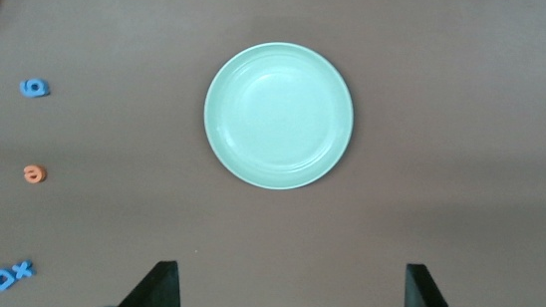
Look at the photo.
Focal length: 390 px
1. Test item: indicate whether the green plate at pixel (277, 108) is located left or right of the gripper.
left
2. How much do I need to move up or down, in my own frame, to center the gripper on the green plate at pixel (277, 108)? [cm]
up: 4.9 cm
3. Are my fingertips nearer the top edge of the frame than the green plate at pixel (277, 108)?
no
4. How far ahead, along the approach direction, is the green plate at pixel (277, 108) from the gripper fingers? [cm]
~37.9 cm
